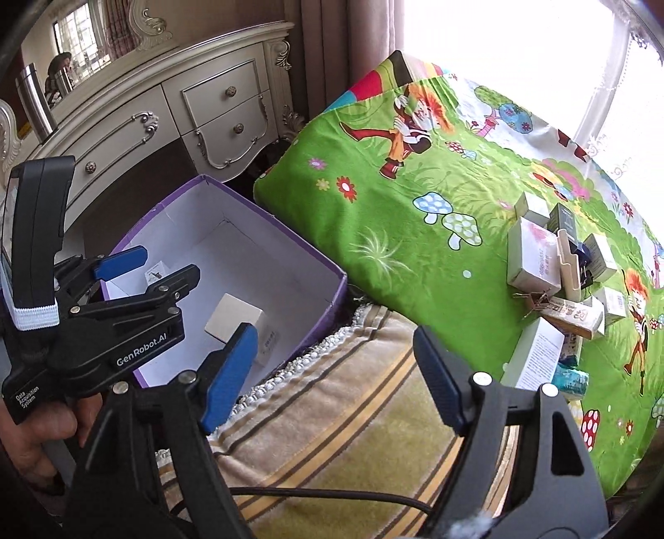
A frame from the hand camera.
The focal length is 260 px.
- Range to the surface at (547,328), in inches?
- 7.1 inches
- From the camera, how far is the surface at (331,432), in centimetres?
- 12.0 centimetres
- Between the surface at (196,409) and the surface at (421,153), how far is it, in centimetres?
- 42.8 centimetres
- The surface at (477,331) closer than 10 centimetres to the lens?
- Nope
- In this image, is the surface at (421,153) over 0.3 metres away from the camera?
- Yep
